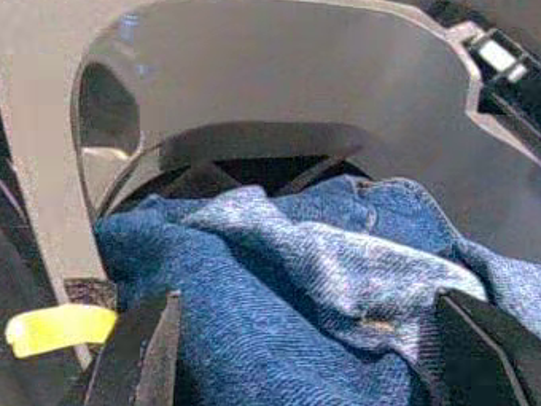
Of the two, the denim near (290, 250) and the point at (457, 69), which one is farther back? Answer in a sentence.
Between the denim near (290, 250) and the point at (457, 69), the object deeper in the scene is the point at (457, 69).

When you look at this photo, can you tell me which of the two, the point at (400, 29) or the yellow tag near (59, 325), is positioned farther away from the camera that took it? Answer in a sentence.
Of the point at (400, 29) and the yellow tag near (59, 325), the more remote from the camera is the point at (400, 29).

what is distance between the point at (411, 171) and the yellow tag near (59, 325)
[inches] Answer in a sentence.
Between the point at (411, 171) and the yellow tag near (59, 325), the distance is 11.5 inches.

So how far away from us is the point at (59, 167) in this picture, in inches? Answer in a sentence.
The distance between the camera and the point at (59, 167) comes out to 5.6 inches.

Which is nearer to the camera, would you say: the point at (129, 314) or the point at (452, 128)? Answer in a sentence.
Comparing the point at (129, 314) with the point at (452, 128), the nearer to the camera is the point at (129, 314).

